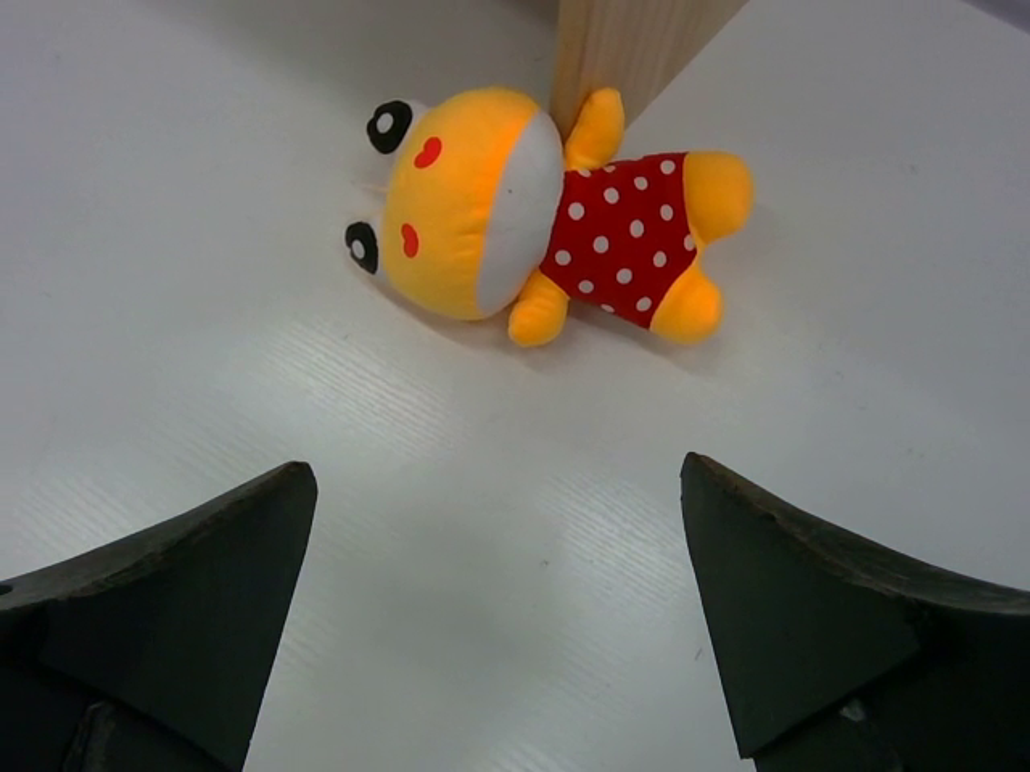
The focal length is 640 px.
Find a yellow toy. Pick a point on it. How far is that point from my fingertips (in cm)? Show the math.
Where the fingertips would meet: at (495, 473), depth: about 14.9 cm
Yellow toy: at (502, 216), depth: about 28.9 cm
Ahead = object depth - fingertip depth = 28.9 - 14.9 = 14.0 cm
Right of the fingertips: about -0.2 cm
Down from the fingertips: about -9.8 cm
Distance = sqrt(ahead^2 + right^2 + down^2) = sqrt(14.0^2 + (-0.2)^2 + (-9.8)^2) = 17.1 cm
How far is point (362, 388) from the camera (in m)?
0.353
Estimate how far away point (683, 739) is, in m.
0.315
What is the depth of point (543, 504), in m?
0.340
